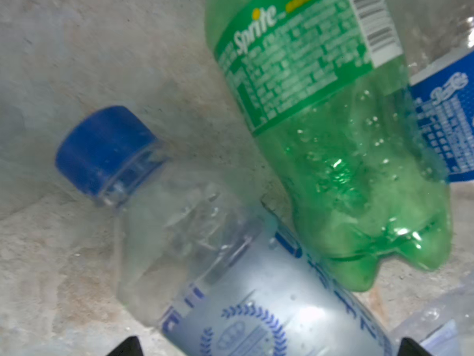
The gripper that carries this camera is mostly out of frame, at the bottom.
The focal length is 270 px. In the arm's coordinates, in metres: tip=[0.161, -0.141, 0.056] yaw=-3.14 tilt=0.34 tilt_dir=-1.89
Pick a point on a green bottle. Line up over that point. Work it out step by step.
Green bottle: pixel (302, 36)
Going straight down, the gripper lands at: (266, 351)
Gap right in the image ≈ 0.009 m
Gap up in the image ≈ 0.095 m
Image right, in the arm's axes = (cos(yaw), sin(yaw)) = (cos(-3.14), sin(-3.14)) = (-1.000, -0.002)
Image up, in the arm's axes = (-sin(yaw), cos(yaw)) = (0.002, -1.000)
Move = gap right * image right + gap up * image up = 0.009 * (-1.000, -0.002) + 0.095 * (0.002, -1.000) = (-0.009, -0.095) m
Target = tip + move = (0.161, -0.141) + (-0.009, -0.095) = (0.152, -0.236) m
Distance to move = sqrt((-0.009)^2 + (-0.095)^2) = 0.095 m
Lined up to begin with (within 0.02 m)? 0.095 >= 0.02, so no
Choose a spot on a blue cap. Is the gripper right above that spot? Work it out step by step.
Blue cap: pixel (107, 140)
Going straight down, the gripper lands at: (266, 351)
Gap right in the image ≈ -0.052 m
Gap up in the image ≈ 0.069 m
Image right, in the arm's axes = (cos(yaw), sin(yaw)) = (cos(-3.14), sin(-3.14)) = (-1.000, -0.002)
Image up, in the arm's axes = (-sin(yaw), cos(yaw)) = (0.002, -1.000)
Move = gap right * image right + gap up * image up = -0.052 * (-1.000, -0.002) + 0.069 * (0.002, -1.000) = (0.052, -0.069) m
Target = tip + move = (0.161, -0.141) + (0.052, -0.069) = (0.213, -0.210) m
Distance to move = sqrt(0.052^2 + (-0.069)^2) = 0.086 m
Lined up (within 0.02 m)? 0.086 >= 0.02, so no
